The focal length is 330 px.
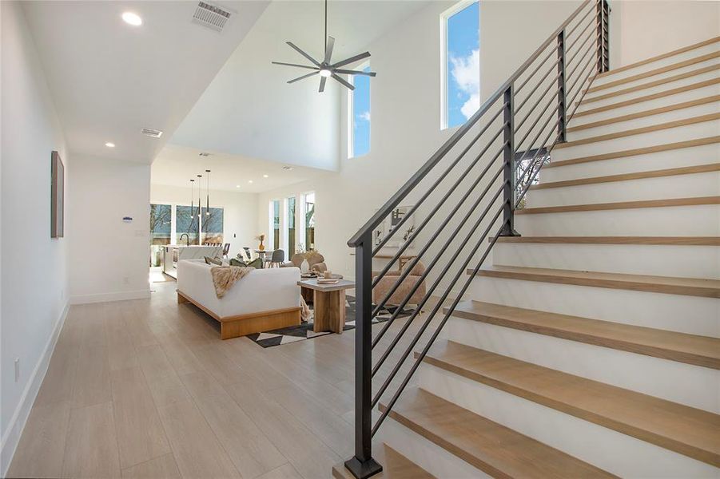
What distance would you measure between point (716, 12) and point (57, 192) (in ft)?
21.4

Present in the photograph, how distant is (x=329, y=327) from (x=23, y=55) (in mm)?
3465

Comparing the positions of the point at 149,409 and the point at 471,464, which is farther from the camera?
the point at 149,409

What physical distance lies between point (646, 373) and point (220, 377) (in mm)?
2644

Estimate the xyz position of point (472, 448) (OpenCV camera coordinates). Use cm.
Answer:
(41, 77, 122)

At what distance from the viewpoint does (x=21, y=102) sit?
6.91 feet

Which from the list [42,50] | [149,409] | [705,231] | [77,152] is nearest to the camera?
[705,231]

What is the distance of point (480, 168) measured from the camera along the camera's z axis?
528cm

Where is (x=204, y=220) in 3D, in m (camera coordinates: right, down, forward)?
(-5.54, -0.67, 11.90)

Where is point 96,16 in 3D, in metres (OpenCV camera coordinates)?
(-1.71, -1.45, 2.16)

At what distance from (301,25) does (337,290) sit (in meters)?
6.12

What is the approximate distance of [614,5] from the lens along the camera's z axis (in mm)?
3834

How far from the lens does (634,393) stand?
3.90 feet

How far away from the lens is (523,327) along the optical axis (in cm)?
150

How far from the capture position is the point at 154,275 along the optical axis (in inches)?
374

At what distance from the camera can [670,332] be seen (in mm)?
1290

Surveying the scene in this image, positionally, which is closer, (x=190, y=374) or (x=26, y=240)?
(x=26, y=240)

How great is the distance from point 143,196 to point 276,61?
4258mm

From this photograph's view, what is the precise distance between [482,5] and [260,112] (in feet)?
15.5

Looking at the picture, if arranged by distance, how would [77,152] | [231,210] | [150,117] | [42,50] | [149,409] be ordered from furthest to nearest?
[231,210], [77,152], [150,117], [42,50], [149,409]

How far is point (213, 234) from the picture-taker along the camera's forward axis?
12.2 metres

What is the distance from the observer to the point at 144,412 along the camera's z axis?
2.10m

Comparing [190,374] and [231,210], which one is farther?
[231,210]
